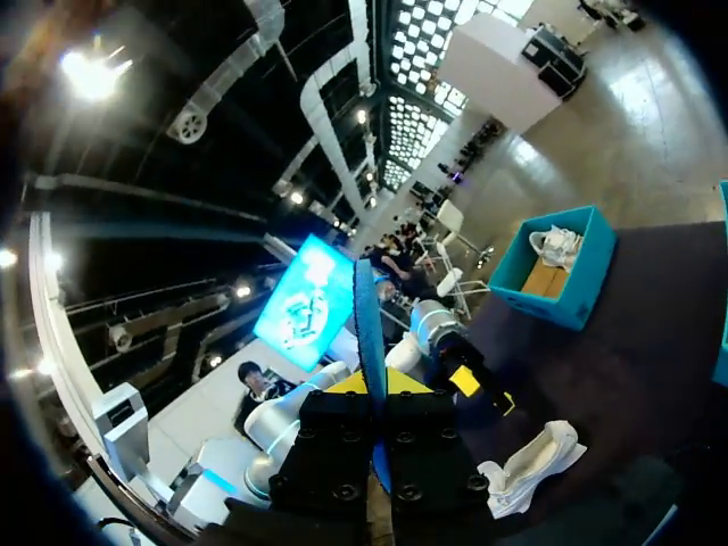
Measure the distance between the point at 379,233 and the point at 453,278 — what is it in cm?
480.0

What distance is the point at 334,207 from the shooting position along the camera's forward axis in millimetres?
7377

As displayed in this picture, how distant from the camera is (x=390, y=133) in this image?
22.909 feet

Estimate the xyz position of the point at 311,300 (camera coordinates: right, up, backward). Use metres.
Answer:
(-0.562, -0.173, -1.894)

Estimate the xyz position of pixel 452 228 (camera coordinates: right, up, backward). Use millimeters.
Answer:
(928, 664, -2942)

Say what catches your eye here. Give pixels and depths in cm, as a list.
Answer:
- insole (366,324): 9.2 cm

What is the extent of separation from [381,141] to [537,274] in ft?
26.280

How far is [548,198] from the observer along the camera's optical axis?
2.299 meters

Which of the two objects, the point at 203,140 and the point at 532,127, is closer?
the point at 203,140

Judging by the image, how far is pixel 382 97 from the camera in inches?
241.40

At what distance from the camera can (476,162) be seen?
6728 millimetres

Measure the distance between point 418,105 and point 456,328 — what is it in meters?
7.963

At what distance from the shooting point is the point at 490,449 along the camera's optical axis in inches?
18.01

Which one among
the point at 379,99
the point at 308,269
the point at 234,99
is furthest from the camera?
the point at 379,99

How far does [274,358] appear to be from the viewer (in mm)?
3823

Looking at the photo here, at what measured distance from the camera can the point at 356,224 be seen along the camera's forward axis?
745.6cm

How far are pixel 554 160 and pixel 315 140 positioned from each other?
568.8 centimetres

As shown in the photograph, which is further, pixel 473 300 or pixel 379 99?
pixel 379 99
